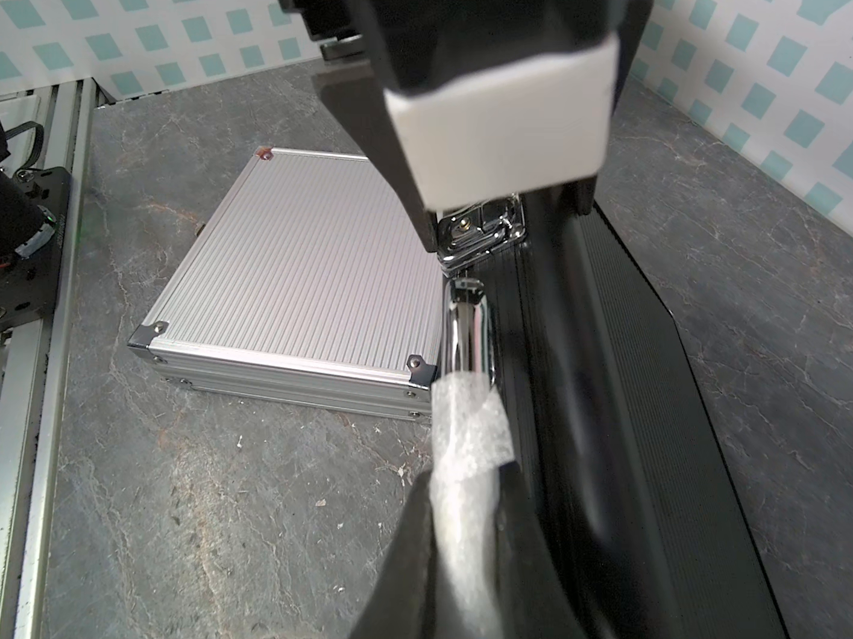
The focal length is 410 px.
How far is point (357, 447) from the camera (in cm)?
29.0
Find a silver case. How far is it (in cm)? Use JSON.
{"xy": [295, 311], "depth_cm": 28.3}
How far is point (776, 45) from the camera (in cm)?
45.5
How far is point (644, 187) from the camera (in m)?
0.451
